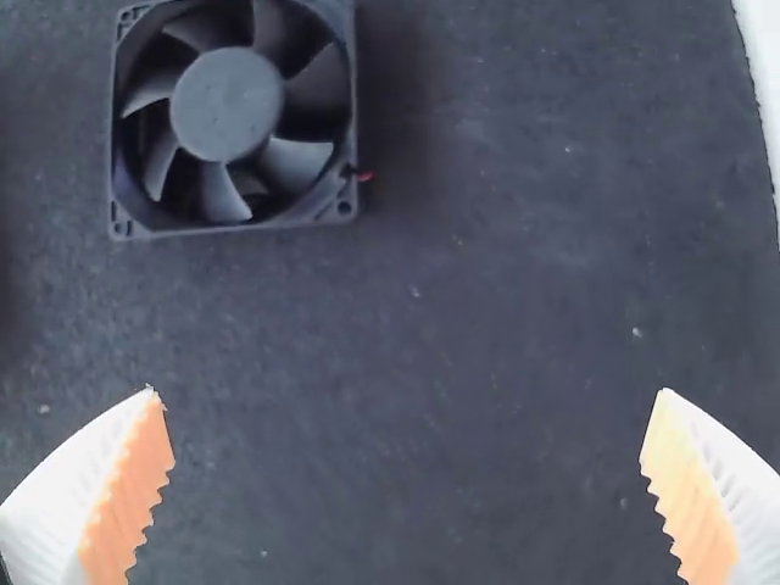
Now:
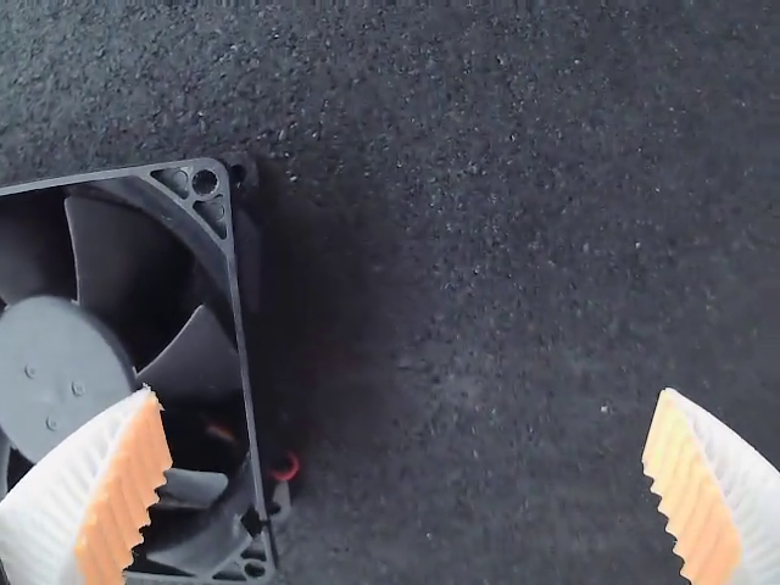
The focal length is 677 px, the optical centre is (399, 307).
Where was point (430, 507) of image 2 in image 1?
[457, 212]
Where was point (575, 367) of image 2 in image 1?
[542, 117]
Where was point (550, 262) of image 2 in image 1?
[519, 55]
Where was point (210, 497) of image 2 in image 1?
[318, 164]
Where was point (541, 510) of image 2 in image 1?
[532, 219]
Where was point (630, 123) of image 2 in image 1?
out of view
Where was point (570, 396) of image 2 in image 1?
[542, 136]
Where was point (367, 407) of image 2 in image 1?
[415, 139]
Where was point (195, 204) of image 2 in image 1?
out of view
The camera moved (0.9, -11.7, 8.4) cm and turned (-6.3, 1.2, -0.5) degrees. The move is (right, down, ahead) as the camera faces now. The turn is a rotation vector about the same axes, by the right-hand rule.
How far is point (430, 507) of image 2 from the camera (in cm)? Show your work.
Same point in image 1: (457, 212)
Lens distortion: too large to triangulate
Estimated depth ≈ 16.9 cm
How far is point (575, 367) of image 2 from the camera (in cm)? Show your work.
Same point in image 1: (542, 117)
Lens distortion: too large to triangulate
Estimated depth ≈ 16.0 cm
